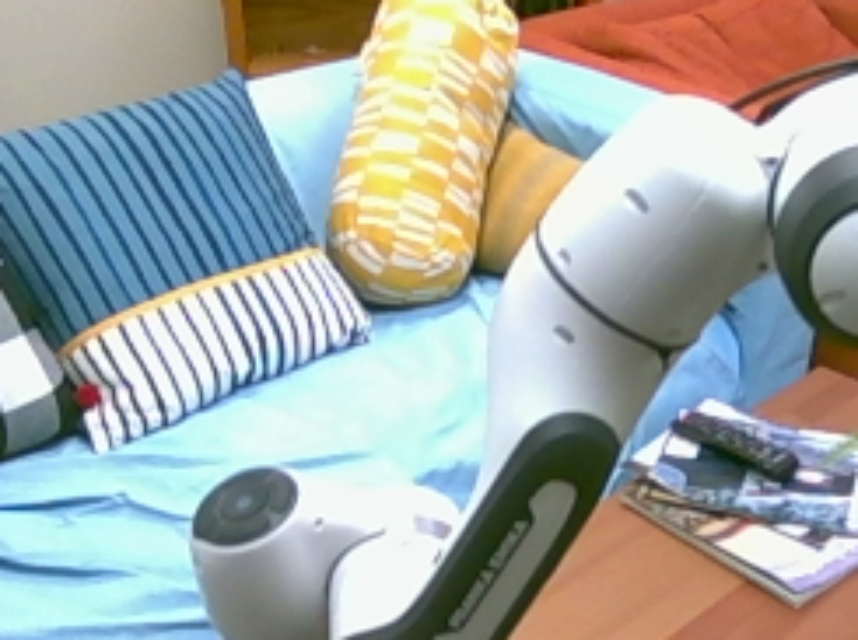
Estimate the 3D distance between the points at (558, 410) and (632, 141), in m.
0.149
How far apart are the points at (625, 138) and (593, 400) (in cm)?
14.2
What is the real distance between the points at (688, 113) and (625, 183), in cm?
4.9
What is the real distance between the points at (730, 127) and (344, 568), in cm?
36.4
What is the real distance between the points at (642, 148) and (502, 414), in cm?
16.5
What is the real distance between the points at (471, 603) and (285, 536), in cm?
13.2
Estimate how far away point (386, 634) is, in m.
0.824
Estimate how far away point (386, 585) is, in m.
0.856
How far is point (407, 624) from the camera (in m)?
0.818
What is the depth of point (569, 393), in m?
0.768
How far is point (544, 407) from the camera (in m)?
0.768
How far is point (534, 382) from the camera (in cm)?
77.1
